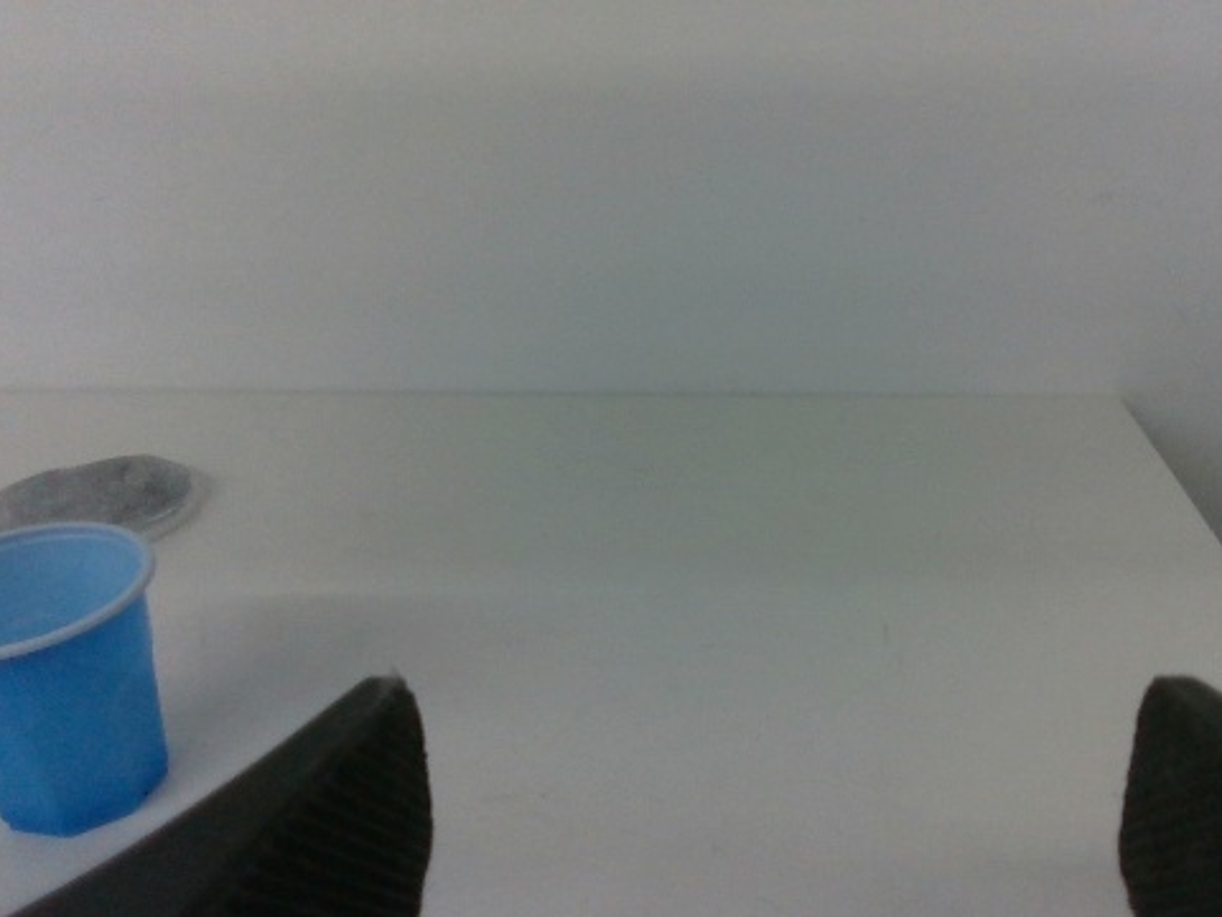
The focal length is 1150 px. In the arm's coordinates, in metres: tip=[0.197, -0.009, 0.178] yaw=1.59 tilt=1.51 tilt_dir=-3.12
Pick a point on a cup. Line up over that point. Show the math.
Cup: pixel (24, 610)
Going straight down, the gripper lands: below the image
Error right in the image: about -0.223 m
Error up in the image: about 0.211 m
Image right, in the arm's axes = (cos(yaw), sin(yaw)) = (cos(1.59), sin(1.59)) = (-0.019, 1.000)
Image up, in the arm's axes = (-sin(yaw), cos(yaw)) = (-1.000, -0.019)
Move = error right * image right + error up * image up = -0.223 * (-0.019, 1.000) + 0.211 * (-1.000, -0.019) = (-0.207, -0.227) m
New position = tip + move = (0.197, -0.009) + (-0.207, -0.227) = (-0.010, -0.236) m
Length of the move = sqrt((-0.207)^2 + (-0.227)^2) = 0.307 m
Lined up before moving (within 0.02 m)? 0.307 >= 0.02, so no
